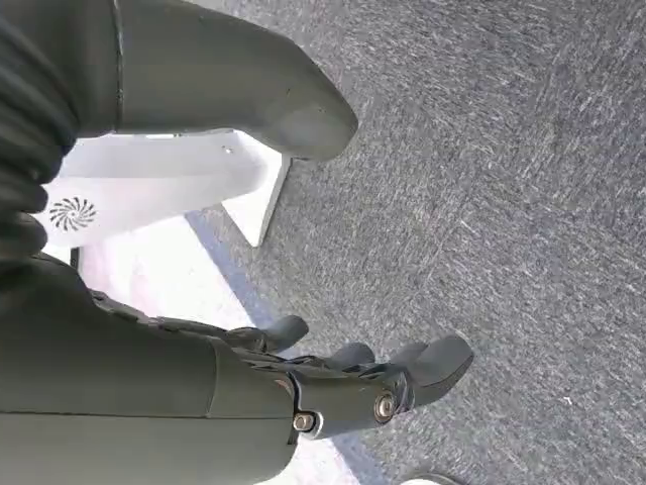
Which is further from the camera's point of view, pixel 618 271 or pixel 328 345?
pixel 328 345

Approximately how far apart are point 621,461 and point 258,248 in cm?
108.2

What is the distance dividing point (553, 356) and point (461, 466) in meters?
0.333

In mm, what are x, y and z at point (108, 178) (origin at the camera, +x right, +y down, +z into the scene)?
(-490, -147, 1033)

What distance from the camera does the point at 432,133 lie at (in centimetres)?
88.1

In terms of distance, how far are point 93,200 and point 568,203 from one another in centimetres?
99.8

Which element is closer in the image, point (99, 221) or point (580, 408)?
point (580, 408)

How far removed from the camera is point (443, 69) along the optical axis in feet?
2.766

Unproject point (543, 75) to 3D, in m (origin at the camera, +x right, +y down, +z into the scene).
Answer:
(0.366, -0.278, 0.700)

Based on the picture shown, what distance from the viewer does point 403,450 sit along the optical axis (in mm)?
1013

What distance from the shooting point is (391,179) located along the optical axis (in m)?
0.978

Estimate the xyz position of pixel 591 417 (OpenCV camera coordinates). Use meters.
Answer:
(0.445, 0.290, 0.688)

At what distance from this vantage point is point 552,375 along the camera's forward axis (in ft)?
2.402

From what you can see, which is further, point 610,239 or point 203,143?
point 203,143

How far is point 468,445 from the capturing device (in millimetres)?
874

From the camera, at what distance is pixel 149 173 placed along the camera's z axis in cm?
111.0

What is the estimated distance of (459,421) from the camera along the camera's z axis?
887 mm

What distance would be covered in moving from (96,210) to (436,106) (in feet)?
2.663

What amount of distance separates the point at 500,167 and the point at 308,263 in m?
0.620

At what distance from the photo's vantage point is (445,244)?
0.879 m

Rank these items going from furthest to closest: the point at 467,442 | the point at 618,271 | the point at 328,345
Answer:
the point at 328,345, the point at 467,442, the point at 618,271

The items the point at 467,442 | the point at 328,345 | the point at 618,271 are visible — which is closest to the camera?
the point at 618,271

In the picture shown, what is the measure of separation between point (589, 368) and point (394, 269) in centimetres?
43.9
